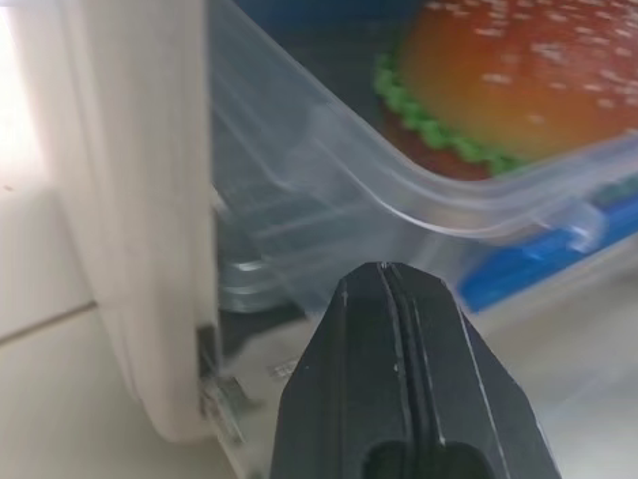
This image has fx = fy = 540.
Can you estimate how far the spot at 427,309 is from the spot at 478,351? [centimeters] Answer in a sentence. The Euclidean distance from the spot at 478,351 to the spot at 427,309 measures 0.9 cm.
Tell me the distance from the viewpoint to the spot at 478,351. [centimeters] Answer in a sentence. Seen from the camera, the spot at 478,351 lies at a depth of 6.9 cm.
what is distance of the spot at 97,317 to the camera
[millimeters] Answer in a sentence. The estimated depth of the spot at 97,317 from the camera is 196 mm.
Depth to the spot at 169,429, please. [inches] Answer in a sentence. Relative to the camera, the spot at 169,429 sits at a depth of 5.6 in.
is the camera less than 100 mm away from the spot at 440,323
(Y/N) Y
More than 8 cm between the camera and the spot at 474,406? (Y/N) N
